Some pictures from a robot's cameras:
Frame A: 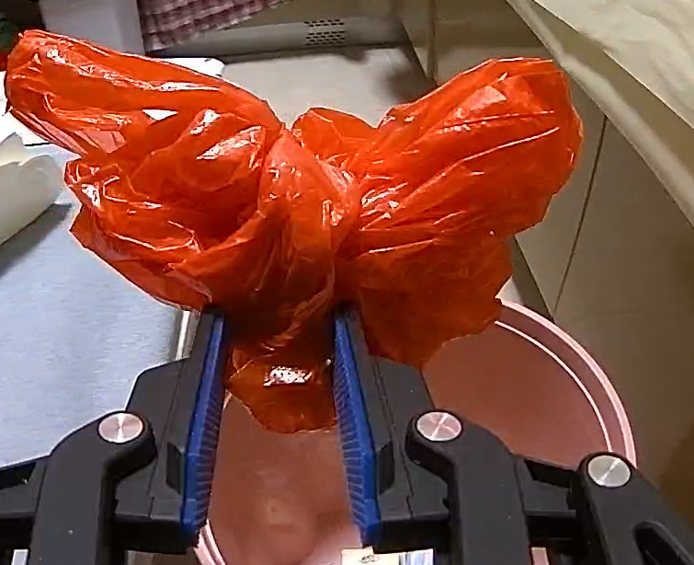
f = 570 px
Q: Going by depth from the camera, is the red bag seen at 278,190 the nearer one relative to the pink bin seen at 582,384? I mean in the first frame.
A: yes
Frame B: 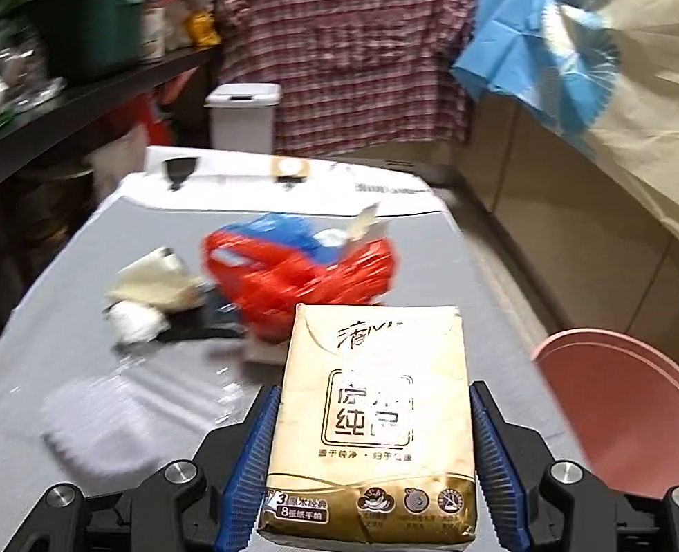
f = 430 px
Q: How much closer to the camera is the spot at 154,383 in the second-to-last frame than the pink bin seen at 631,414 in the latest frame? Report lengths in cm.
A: 32.7 cm
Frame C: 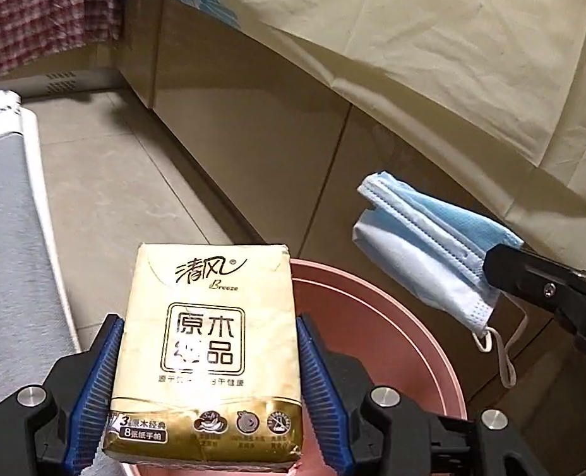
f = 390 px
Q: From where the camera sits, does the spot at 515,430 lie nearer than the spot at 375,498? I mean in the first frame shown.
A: no
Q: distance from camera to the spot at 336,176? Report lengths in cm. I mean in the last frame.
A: roughly 45.5 cm
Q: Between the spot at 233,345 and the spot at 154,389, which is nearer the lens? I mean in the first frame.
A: the spot at 154,389
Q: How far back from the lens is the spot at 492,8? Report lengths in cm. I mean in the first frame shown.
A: roughly 62.5 cm
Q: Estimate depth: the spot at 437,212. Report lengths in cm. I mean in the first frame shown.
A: roughly 11.6 cm
